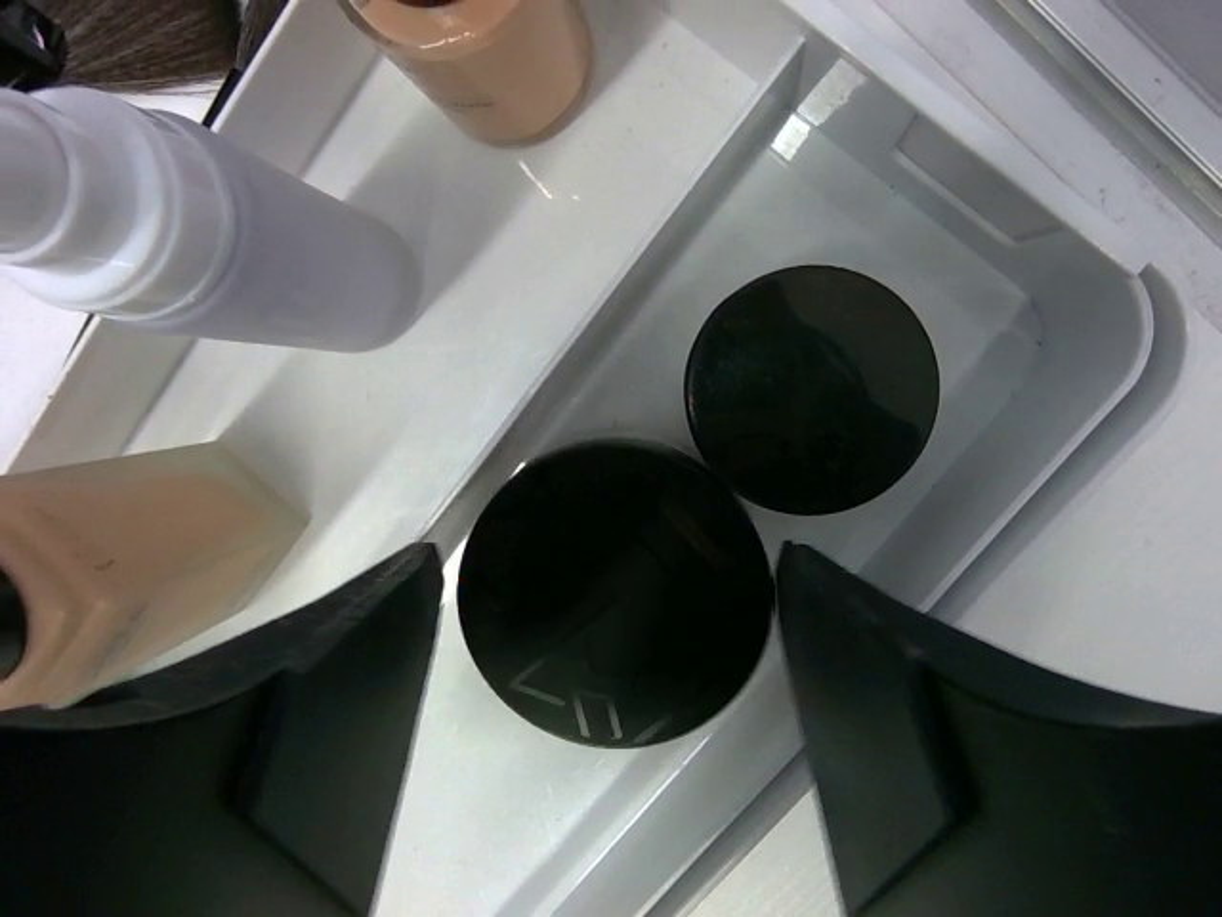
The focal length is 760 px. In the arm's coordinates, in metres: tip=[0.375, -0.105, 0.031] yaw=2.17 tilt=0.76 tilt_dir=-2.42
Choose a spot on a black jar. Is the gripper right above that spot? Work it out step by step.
Black jar: pixel (615, 621)
Where the gripper would land: (604, 560)
Error right in the picture ≈ 0.004 m
Error up in the picture ≈ -0.009 m
Picture right, in the arm's axes = (cos(yaw), sin(yaw)) = (cos(2.17), sin(2.17)) = (-0.564, 0.826)
Picture up, in the arm's axes = (-sin(yaw), cos(yaw)) = (-0.826, -0.564)
Move = error right * picture right + error up * picture up = 0.004 * (-0.564, 0.826) + (-0.009) * (-0.826, -0.564) = (0.005, 0.008) m
New position = tip + move = (0.375, -0.105) + (0.005, 0.008) = (0.380, -0.097) m
Distance to move = sqrt(0.005^2 + 0.008^2) = 0.009 m
Lined up (within 0.02 m)? 0.009 < 0.02, so yes
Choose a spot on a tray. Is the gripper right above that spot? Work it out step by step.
Tray: pixel (1117, 335)
Where the gripper would land: (604, 560)
Error right in the picture ≈ 0.091 m
Error up in the picture ≈ 0.043 m
Picture right, in the arm's axes = (cos(yaw), sin(yaw)) = (cos(2.17), sin(2.17)) = (-0.564, 0.826)
Picture up, in the arm's axes = (-sin(yaw), cos(yaw)) = (-0.826, -0.564)
Move = error right * picture right + error up * picture up = 0.091 * (-0.564, 0.826) + 0.043 * (-0.826, -0.564) = (-0.087, 0.051) m
New position = tip + move = (0.375, -0.105) + (-0.087, 0.051) = (0.288, -0.054) m
Distance to move = sqrt((-0.087)^2 + 0.051^2) = 0.101 m
Lined up (within 0.02 m)? 0.101 >= 0.02, so no
